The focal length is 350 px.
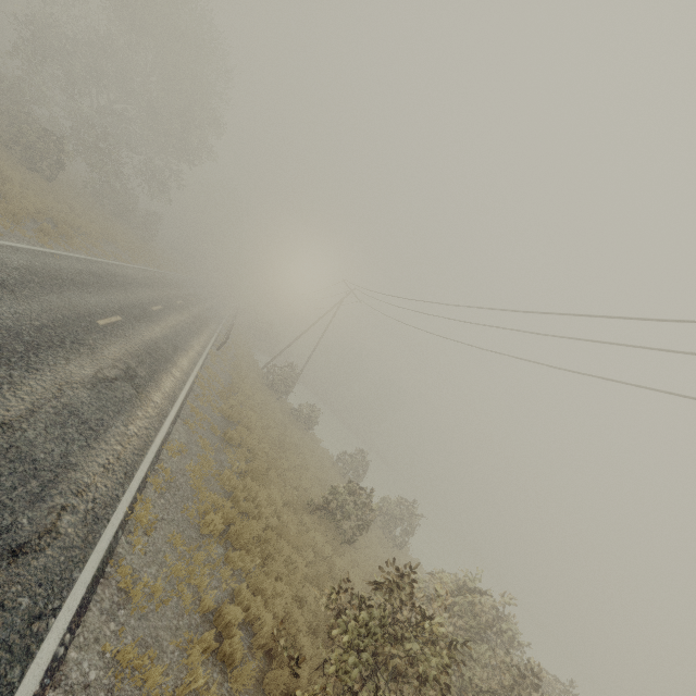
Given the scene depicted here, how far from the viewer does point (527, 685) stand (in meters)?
8.37

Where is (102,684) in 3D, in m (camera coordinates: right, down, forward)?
(-2.98, 4.09, 4.23)

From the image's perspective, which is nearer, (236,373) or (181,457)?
(181,457)

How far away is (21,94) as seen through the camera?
27.3 meters

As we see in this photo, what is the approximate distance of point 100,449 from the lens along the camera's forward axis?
708cm

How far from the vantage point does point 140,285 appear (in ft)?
68.6

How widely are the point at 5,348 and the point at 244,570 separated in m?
6.92

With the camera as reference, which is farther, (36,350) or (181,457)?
(181,457)

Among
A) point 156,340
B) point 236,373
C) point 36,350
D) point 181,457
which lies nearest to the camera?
point 36,350

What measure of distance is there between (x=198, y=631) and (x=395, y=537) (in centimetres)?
1638

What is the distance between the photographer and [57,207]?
66.8ft

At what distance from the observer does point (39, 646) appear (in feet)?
12.8

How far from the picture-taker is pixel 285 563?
386 inches

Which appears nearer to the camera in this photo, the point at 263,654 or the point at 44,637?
the point at 44,637

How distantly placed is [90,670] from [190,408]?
30.3 feet

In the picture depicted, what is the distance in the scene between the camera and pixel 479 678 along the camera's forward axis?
28.4 ft

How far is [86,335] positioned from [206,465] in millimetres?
5242

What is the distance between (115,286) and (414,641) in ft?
59.3

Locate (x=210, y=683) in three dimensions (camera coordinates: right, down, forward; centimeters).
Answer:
(-210, 513, 532)

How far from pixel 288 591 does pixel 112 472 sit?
483 cm

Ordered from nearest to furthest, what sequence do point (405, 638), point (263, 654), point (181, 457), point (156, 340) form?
point (405, 638)
point (263, 654)
point (181, 457)
point (156, 340)
